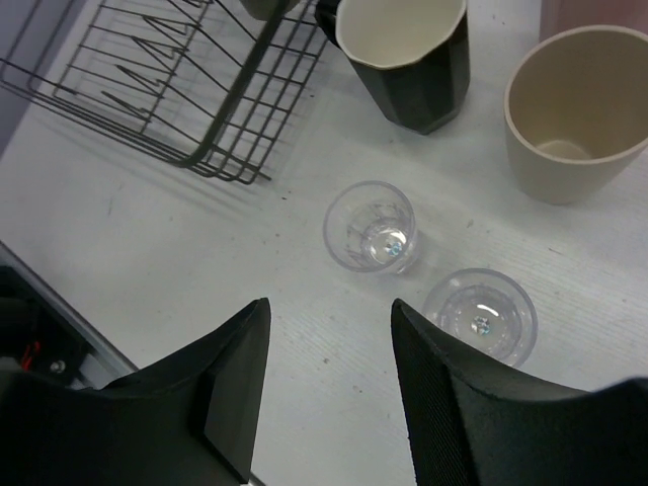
Determine which of the rack at <192, 81> and the black mug is farther from the gripper's fingertips and name it.

the rack

Could you check whether the beige round cup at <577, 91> is right or left of the gripper in this image?

right

So to get the beige round cup to the rack at <192, 81>, are we moving it closer to the camera or farther from the camera?

farther

